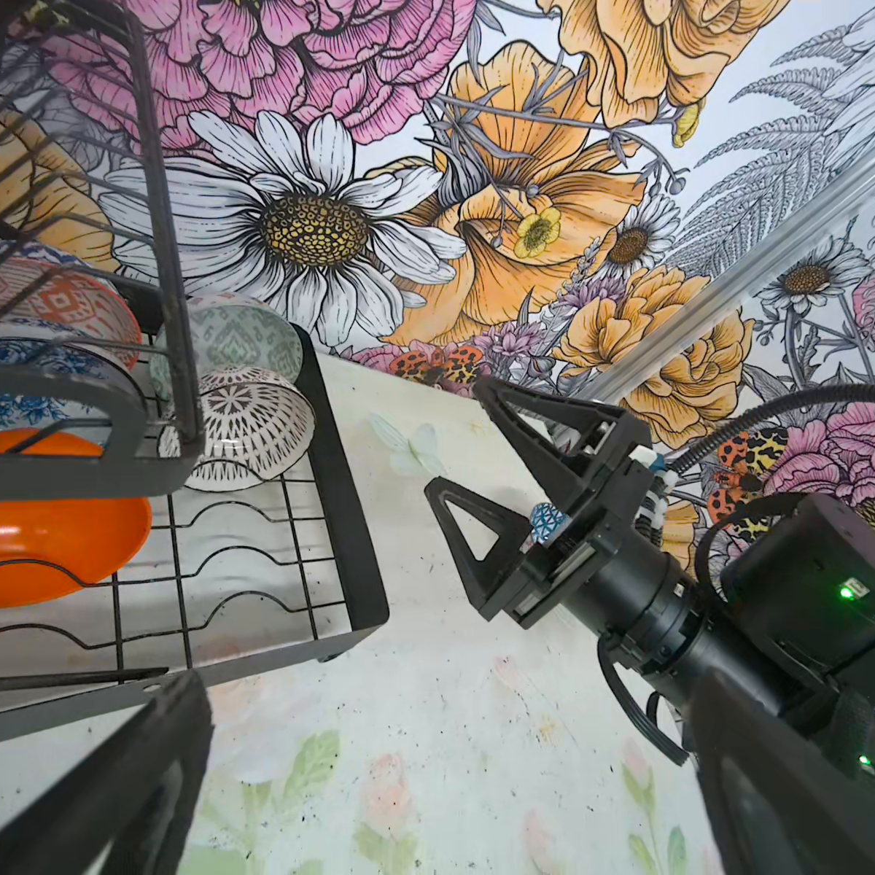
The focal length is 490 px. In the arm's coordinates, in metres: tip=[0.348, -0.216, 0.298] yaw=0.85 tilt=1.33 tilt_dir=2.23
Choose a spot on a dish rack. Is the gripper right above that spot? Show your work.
Dish rack: at (344, 485)
Where the gripper would land: (105, 863)
Offset right in the image ≈ 0.068 m
Offset up in the image ≈ 0.235 m
Image right, in the arm's axes = (cos(yaw), sin(yaw)) = (cos(0.85), sin(0.85)) = (0.660, 0.751)
Image up, in the arm's axes = (-sin(yaw), cos(yaw)) = (-0.751, 0.660)
Move = offset right × image right + offset up × image up = 0.068 × (0.660, 0.751) + 0.235 × (-0.751, 0.660) = (-0.132, 0.206) m
Goal = tip + move = (0.348, -0.216) + (-0.132, 0.206) = (0.216, -0.010) m
Length of the move = √((-0.132)² + 0.206²) = 0.245 m
Lined up (within 0.02 m)? 0.245 ≥ 0.02, so no
